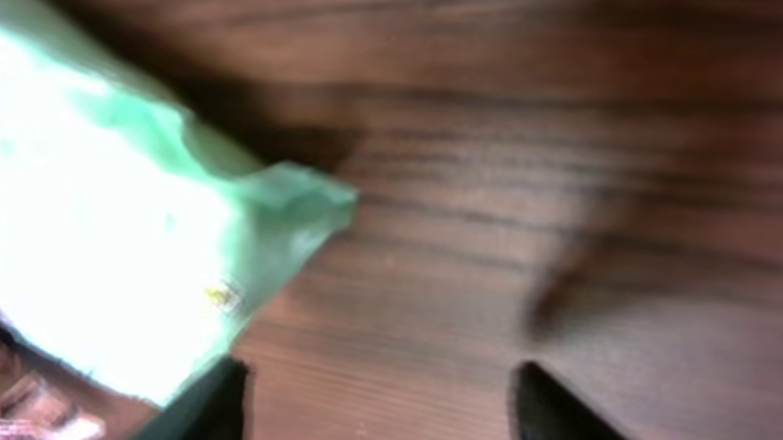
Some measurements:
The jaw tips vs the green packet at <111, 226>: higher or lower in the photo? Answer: lower
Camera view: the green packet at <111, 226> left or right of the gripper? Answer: left
